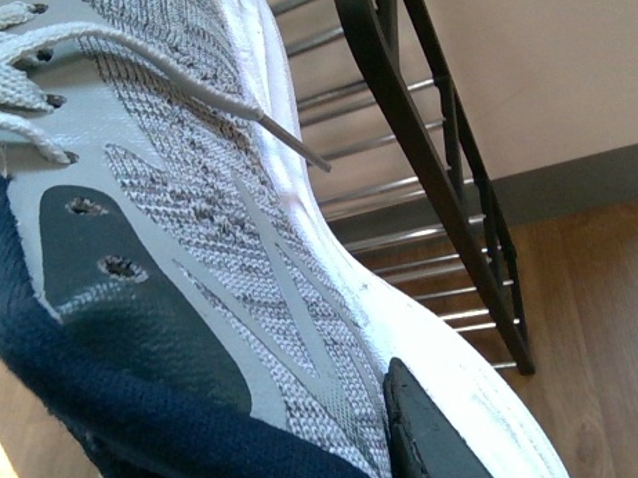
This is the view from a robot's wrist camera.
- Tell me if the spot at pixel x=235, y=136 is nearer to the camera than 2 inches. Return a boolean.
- False
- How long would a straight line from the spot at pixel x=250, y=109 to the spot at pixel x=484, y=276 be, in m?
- About 0.368 metres.
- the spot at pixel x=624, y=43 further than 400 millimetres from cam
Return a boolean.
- True
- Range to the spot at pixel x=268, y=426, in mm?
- About 62 millimetres.
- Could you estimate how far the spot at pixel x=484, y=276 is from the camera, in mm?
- About 453 millimetres.
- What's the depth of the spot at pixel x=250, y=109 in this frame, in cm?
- About 12.3 centimetres.
